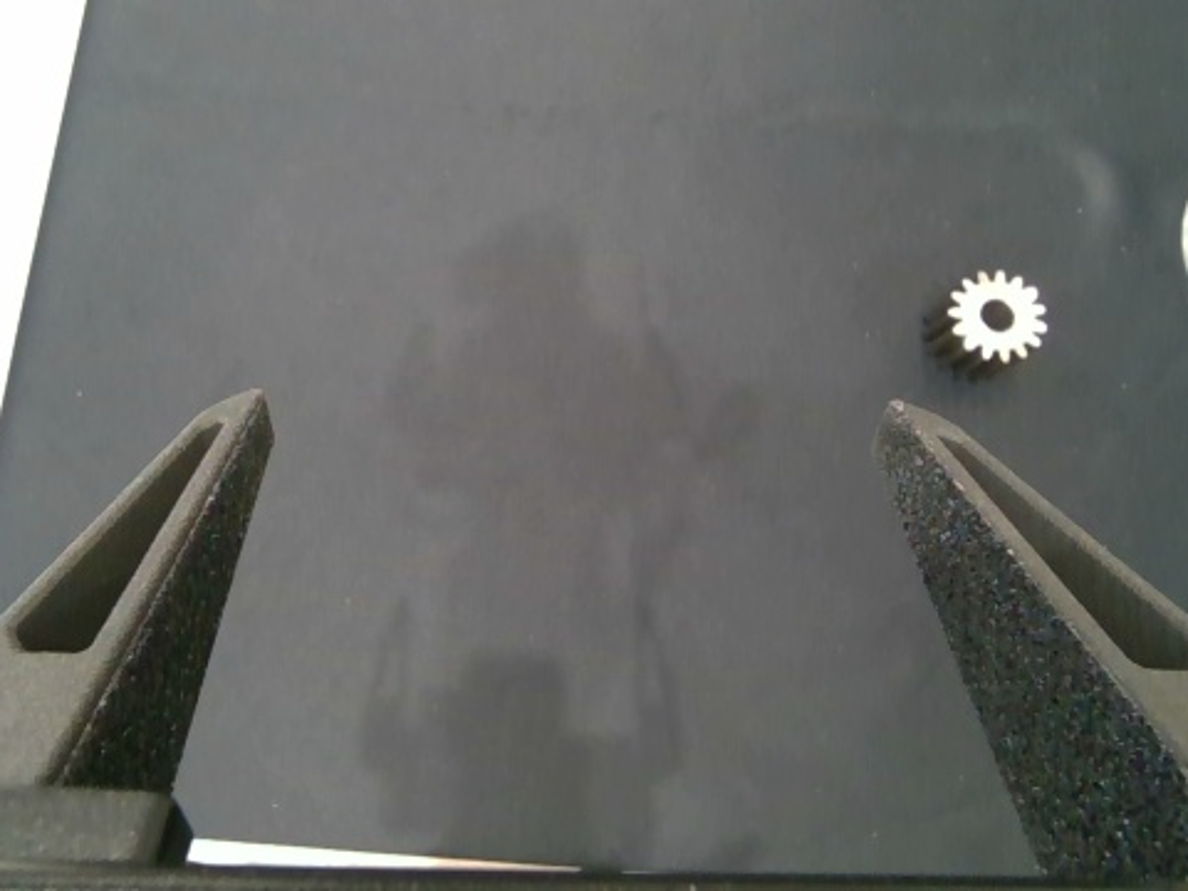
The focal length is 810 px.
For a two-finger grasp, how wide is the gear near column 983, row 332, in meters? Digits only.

0.045

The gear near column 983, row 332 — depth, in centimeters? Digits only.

34.6

